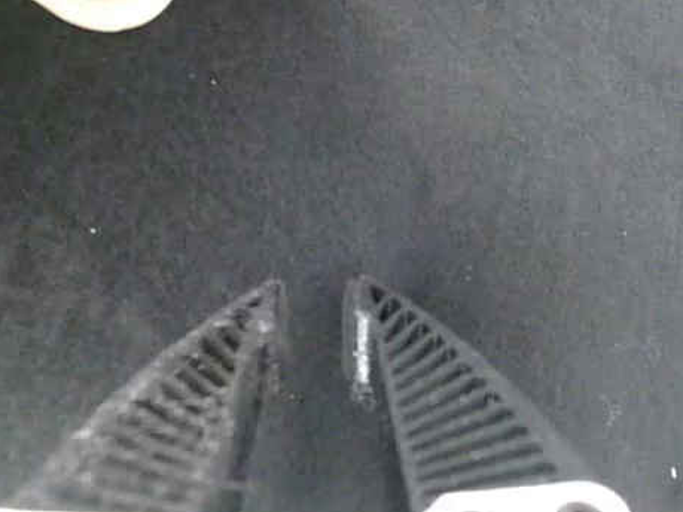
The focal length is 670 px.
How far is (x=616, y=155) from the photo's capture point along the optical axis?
22.2 centimetres

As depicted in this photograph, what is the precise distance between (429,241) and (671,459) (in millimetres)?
104

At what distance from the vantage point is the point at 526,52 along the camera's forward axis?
213 mm

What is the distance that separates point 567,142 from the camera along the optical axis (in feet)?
0.705

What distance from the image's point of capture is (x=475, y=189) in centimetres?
20.0

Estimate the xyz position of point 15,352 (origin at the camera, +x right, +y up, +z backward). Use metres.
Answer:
(-0.071, -0.021, -0.149)

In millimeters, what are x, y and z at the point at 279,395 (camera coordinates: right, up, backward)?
(-15, -34, -170)

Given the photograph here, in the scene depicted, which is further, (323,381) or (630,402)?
(630,402)

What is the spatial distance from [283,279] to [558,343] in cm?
8.7

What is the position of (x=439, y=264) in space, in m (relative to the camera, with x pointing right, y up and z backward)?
(0.028, -0.002, -0.192)

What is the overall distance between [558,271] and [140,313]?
0.123 m

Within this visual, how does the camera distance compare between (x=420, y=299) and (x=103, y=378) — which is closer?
(x=103, y=378)

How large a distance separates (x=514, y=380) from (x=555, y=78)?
9.7 cm

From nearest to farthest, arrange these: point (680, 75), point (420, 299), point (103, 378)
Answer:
point (103, 378)
point (420, 299)
point (680, 75)

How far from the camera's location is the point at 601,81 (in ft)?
0.733

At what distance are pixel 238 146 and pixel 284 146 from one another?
0.041 feet

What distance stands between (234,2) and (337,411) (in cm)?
11.1

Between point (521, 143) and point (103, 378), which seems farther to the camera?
point (521, 143)

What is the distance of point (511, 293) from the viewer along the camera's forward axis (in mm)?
200

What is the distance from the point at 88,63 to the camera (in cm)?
16.3

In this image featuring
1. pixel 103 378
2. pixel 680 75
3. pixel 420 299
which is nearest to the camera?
pixel 103 378

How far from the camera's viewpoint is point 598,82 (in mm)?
223

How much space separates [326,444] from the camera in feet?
0.569
